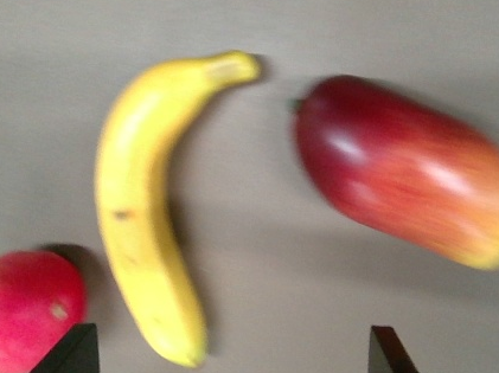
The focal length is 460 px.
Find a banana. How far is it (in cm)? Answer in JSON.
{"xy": [152, 113], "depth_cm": 24.6}
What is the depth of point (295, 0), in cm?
24.8
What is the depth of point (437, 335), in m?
0.263
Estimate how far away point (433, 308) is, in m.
0.261
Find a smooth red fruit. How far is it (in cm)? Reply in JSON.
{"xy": [17, 304], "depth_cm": 25.9}
